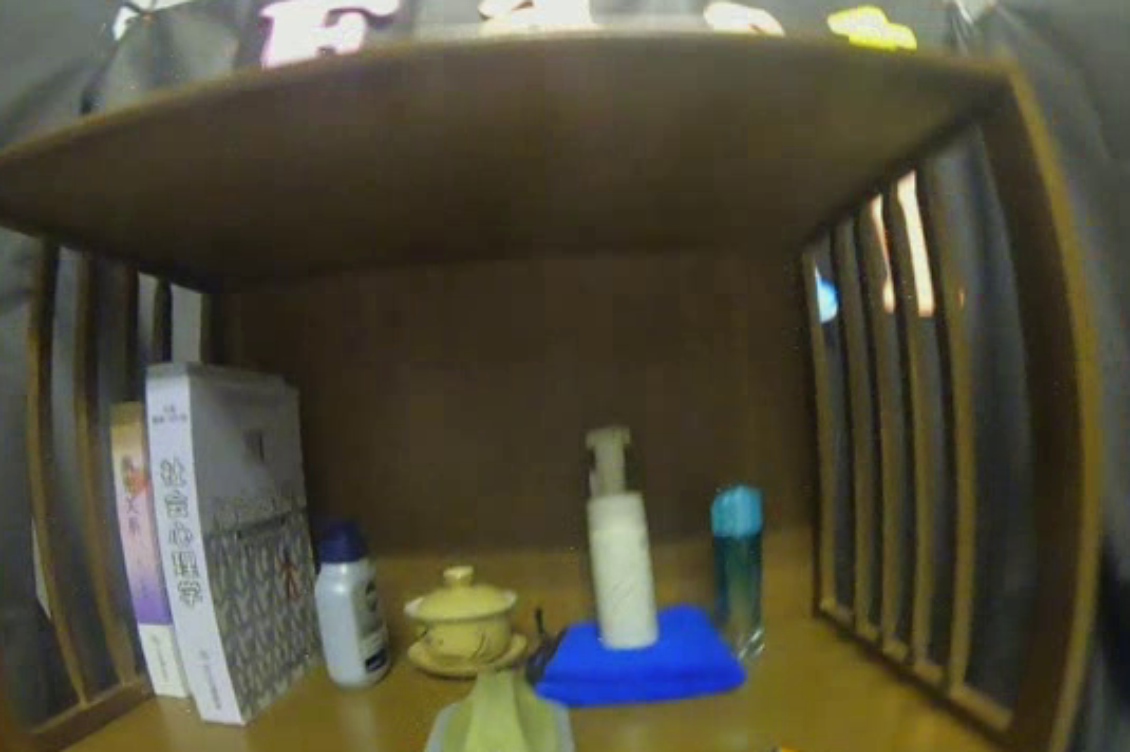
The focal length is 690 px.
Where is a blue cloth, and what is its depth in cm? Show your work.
Pixel: (592, 674)
Edge pixels: (545, 668), (725, 646)
Span in the image = √((725 − 545)² + (668 − 646)²) = 181 px
Physical span ≈ 12.1 cm
Depth = focal length × physical span / span in the image = 690 × 12.1 / 181 = 46.1 cm
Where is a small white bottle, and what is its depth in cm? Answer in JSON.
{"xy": [349, 600], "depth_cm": 44.3}
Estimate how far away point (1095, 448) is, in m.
0.23
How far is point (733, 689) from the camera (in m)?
0.42
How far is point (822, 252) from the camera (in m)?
0.51
